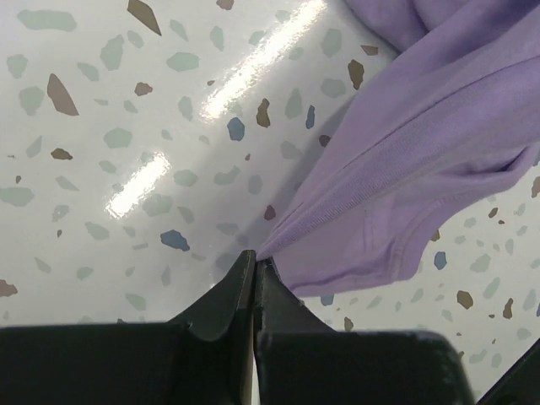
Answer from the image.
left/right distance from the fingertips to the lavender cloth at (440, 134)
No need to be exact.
0.07 metres to the right
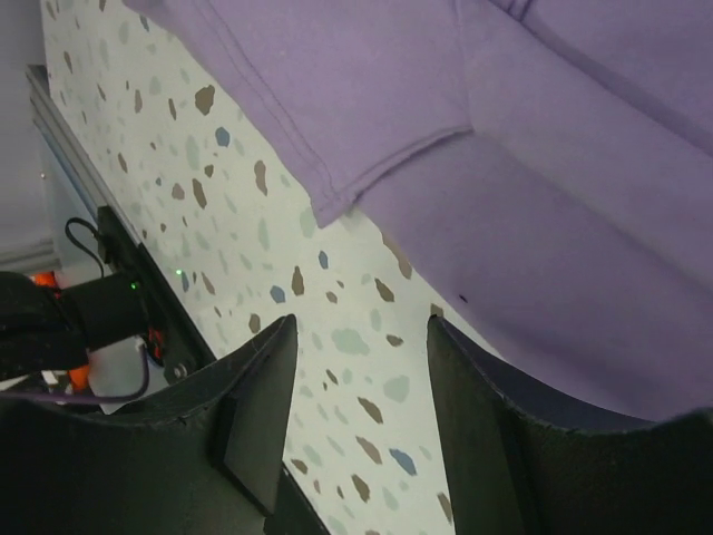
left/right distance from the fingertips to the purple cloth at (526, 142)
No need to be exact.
0.05 metres to the right
